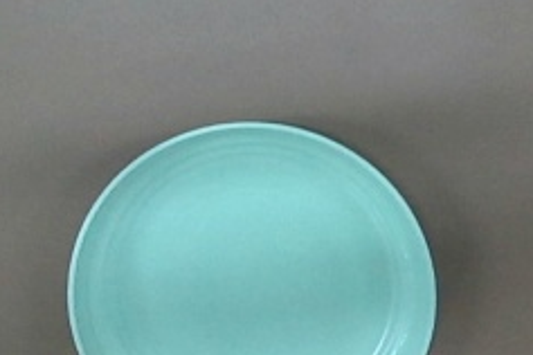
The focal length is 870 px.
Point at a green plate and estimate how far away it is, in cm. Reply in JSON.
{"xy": [250, 268], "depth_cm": 48.7}
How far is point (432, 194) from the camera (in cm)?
48.3
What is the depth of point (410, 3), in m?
0.462
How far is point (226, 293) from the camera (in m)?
0.489
